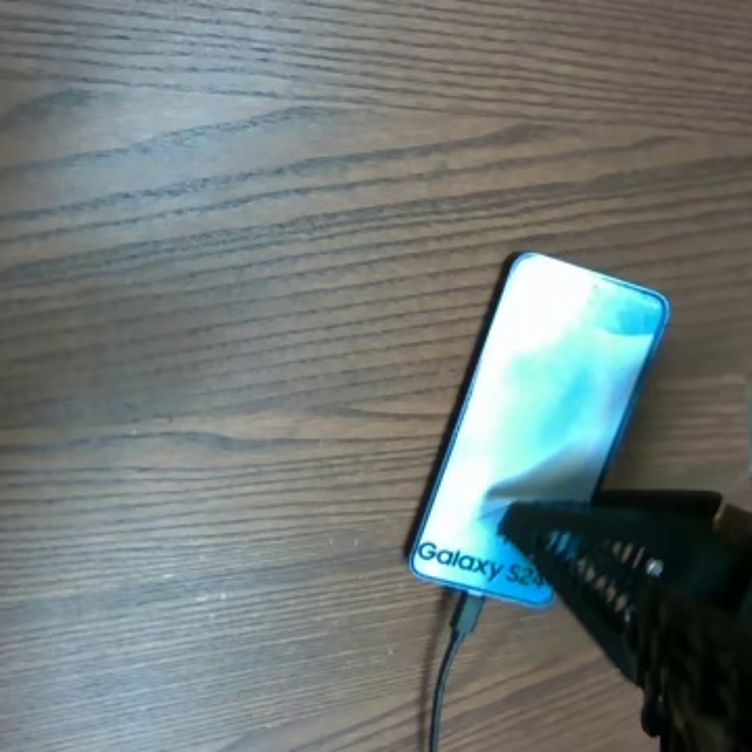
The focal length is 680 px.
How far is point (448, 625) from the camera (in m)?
0.350
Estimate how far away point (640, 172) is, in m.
0.314
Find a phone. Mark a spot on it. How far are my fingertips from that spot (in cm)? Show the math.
Where the fingertips would meet: at (314, 618), depth: about 9.5 cm
Phone: at (577, 324), depth: about 31.4 cm
Ahead = object depth - fingertip depth = 31.4 - 9.5 = 21.9 cm
Right of the fingertips: about 12.0 cm
Down from the fingertips: about -5.8 cm
Straight-line distance = sqrt(ahead^2 + right^2 + down^2) = sqrt(21.9^2 + 12.0^2 + (-5.8)^2) = 25.6 cm
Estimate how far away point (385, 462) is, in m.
0.309
